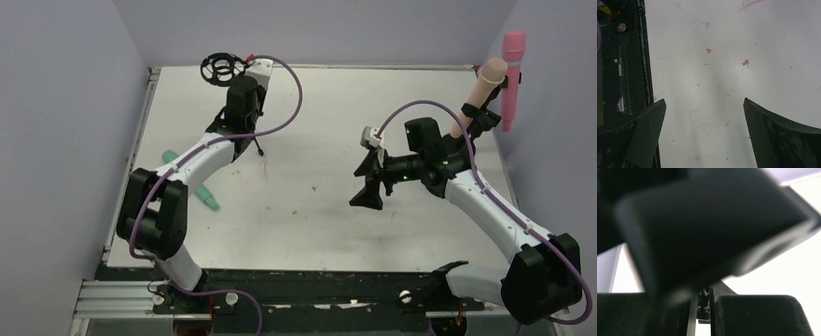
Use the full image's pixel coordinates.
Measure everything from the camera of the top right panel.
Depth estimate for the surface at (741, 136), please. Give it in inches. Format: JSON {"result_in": 10.8}
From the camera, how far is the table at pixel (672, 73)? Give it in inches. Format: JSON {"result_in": 13.3}
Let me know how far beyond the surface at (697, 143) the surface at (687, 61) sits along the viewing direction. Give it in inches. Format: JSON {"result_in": 1.8}
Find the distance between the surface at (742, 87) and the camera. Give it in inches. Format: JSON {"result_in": 11.6}
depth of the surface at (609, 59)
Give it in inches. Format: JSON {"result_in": 15.2}
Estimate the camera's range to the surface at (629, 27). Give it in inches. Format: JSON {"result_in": 15.4}
